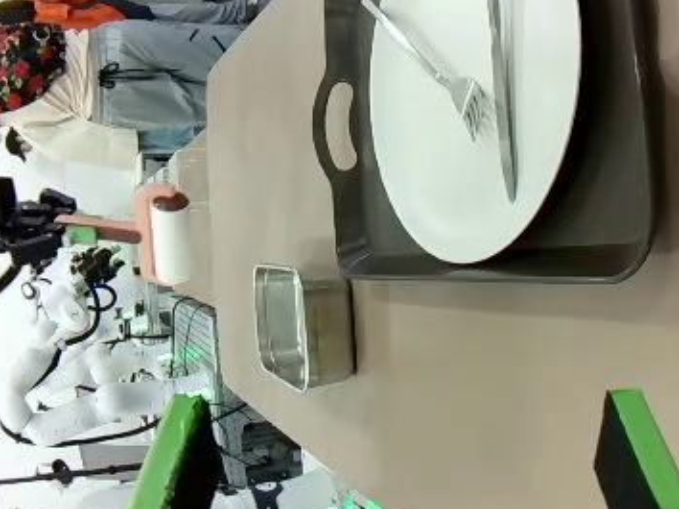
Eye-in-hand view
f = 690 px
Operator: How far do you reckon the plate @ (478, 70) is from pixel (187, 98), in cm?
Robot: Roughly 165 cm.
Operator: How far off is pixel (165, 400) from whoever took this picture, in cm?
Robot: Roughly 225 cm from the viewpoint.
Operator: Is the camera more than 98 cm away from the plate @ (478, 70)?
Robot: No
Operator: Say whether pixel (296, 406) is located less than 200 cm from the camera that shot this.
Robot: Yes
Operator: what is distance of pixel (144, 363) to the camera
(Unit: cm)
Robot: Looks like 288 cm.
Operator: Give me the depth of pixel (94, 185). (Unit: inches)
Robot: Around 167 in.
